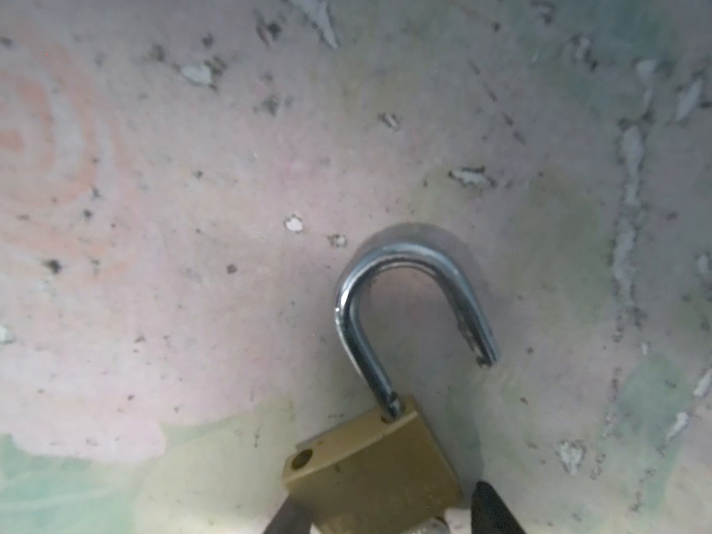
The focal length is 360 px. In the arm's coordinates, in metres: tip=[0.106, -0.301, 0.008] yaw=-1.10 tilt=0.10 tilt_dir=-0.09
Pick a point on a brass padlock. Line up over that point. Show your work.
Brass padlock: at (372, 477)
Going straight down, the gripper lands at: (385, 501)
Error right in the picture ≈ -0.003 m
Error up in the picture ≈ 0.016 m
Picture right, in the arm's axes = (cos(yaw), sin(yaw)) = (cos(-1.10), sin(-1.10)) = (0.454, -0.891)
Picture up, in the arm's axes = (-sin(yaw), cos(yaw)) = (0.891, 0.454)
Move = error right · picture right + error up · picture up = -0.003 · (0.454, -0.891) + 0.016 · (0.891, 0.454) = (0.013, 0.010) m
Goal = tip + move = (0.106, -0.301) + (0.013, 0.010) = (0.119, -0.291) m
Length of the move = √(0.013² + 0.010²) = 0.016 m
Lined up to begin with (within 0.02 m)? 0.016 < 0.02, so yes
